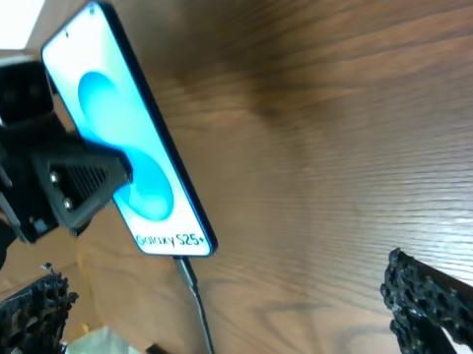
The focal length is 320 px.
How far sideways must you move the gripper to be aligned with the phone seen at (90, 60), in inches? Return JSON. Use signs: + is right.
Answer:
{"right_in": -2.7}
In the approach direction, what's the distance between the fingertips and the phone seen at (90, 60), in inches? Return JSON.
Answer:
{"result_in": 4.5}
